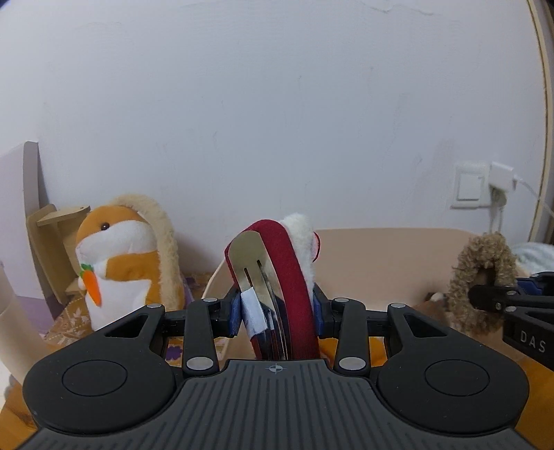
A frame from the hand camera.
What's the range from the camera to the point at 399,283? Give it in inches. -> 11.6 in
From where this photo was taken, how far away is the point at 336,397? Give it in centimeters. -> 4.8 cm
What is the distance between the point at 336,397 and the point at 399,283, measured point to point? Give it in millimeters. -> 287 mm
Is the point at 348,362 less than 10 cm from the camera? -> Yes
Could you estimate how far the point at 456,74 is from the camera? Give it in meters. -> 0.313 m
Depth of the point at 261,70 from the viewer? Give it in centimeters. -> 31.2 cm
